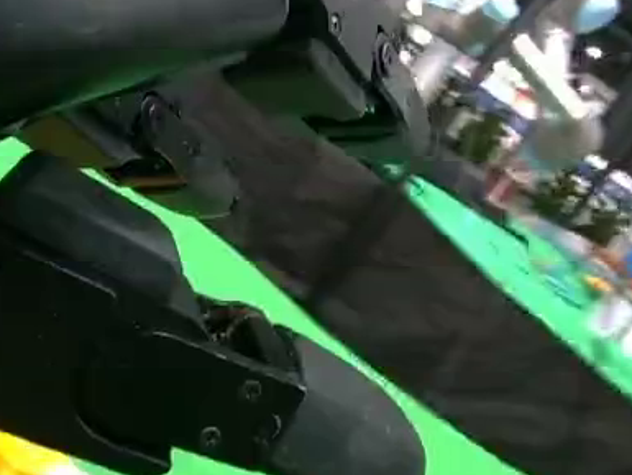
nearest pick (the point at 544,104, the point at 522,235): the point at 522,235
estimated depth of the point at 319,288: 105.1 centimeters
camera proximity the point at 404,387 vs the point at 558,96: the point at 404,387
the point at 375,263 camera depth: 102.3 centimeters
the point at 604,469 z distance from camera: 100.0 centimeters
